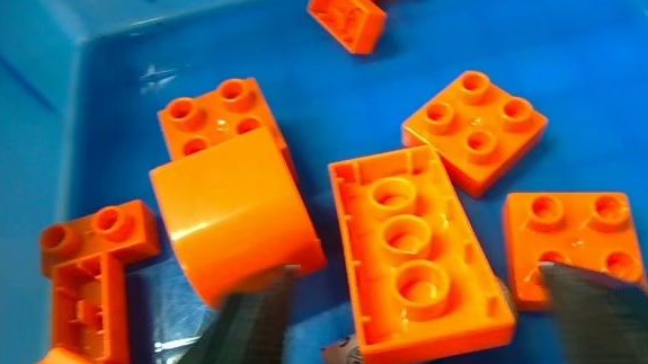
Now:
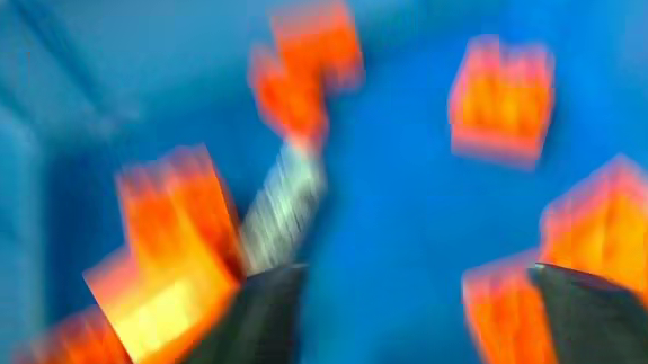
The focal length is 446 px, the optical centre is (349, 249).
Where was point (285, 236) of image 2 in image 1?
moved
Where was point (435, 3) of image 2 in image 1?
out of view
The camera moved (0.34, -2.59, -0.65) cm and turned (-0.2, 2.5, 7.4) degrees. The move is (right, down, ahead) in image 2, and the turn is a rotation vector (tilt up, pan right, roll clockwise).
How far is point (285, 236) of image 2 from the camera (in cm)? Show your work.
Match in image 1: it moved, so can't triangulate
Depth by eye ≈ 15.3 cm
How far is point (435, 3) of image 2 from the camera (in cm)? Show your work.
Match in image 1: out of view, so can't triangulate
Depth by eye ≈ 20.0 cm
